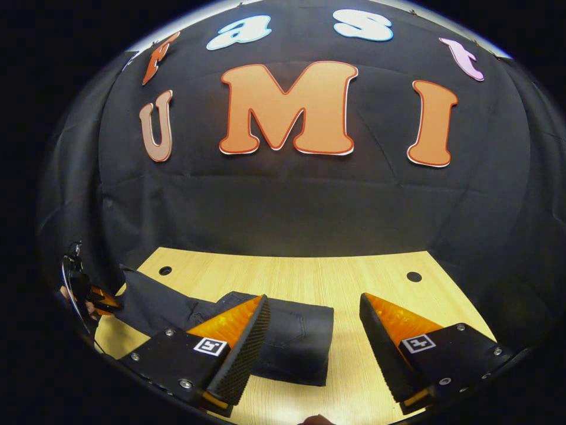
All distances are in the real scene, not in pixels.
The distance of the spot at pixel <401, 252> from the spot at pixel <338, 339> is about 18.6 in.
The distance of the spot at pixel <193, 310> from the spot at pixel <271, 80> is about 27.5 in.
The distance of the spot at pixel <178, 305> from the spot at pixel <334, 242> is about 21.3 in.
